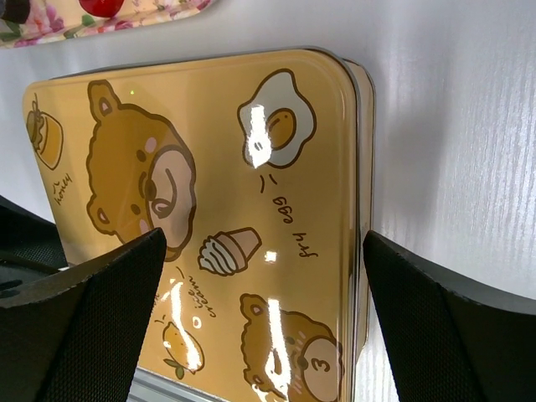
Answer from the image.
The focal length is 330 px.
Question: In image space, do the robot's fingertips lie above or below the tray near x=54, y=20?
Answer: Below.

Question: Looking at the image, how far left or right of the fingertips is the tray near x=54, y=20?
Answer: 14.6 cm to the left.

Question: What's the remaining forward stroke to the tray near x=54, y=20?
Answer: 15.6 cm.

